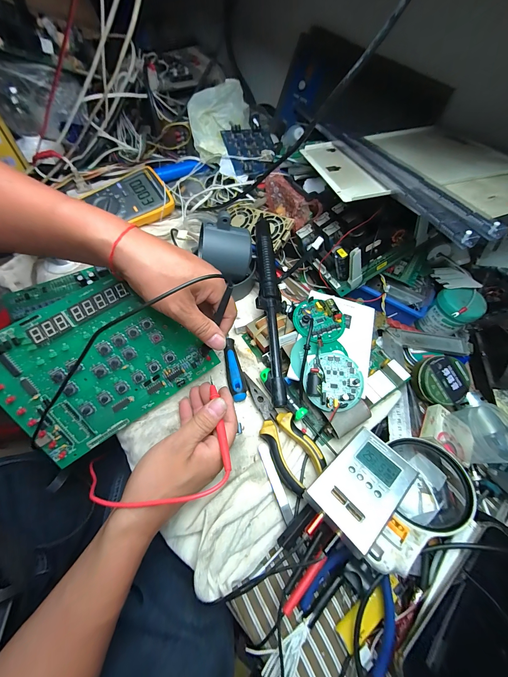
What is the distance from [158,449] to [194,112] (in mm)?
620

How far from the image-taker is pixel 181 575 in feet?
0.94

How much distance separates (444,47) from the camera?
1.287ft

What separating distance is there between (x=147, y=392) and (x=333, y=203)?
0.40 m

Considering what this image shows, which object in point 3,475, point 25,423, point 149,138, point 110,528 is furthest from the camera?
point 149,138

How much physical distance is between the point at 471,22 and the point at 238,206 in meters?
0.40

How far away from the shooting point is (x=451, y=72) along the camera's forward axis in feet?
1.35

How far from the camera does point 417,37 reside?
394 mm

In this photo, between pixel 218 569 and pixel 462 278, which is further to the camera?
pixel 462 278

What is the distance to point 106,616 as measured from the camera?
209 millimetres

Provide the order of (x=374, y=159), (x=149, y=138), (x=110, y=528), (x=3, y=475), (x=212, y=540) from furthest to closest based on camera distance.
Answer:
1. (x=149, y=138)
2. (x=3, y=475)
3. (x=374, y=159)
4. (x=212, y=540)
5. (x=110, y=528)

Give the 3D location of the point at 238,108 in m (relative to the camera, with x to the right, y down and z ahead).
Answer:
(-0.033, -0.480, 0.554)

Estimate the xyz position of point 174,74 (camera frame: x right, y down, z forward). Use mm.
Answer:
(-168, -554, 557)

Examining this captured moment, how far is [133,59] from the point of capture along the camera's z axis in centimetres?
53.2

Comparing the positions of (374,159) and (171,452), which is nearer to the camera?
(171,452)

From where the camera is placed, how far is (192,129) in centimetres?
53.8

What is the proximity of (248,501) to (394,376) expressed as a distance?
240 millimetres

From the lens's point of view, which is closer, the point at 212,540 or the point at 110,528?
the point at 110,528

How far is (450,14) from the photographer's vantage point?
0.36 m

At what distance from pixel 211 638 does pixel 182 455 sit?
17.5cm

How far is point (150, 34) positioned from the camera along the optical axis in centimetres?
71.1

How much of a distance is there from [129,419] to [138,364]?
69 millimetres

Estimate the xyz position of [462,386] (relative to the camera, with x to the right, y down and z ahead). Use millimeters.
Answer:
(280, 64, 356)
